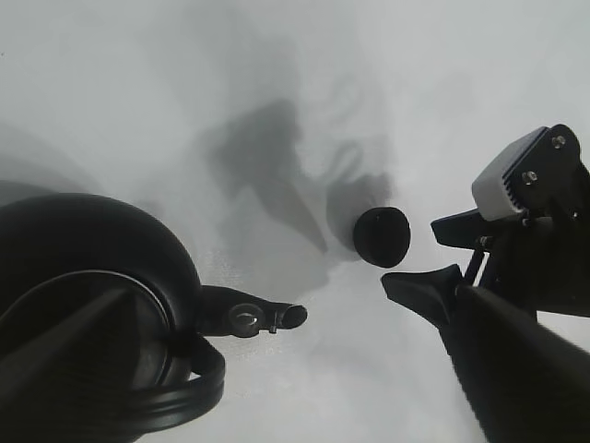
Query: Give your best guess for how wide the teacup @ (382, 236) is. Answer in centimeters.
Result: 4.9
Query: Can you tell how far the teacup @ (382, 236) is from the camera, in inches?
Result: 14.9
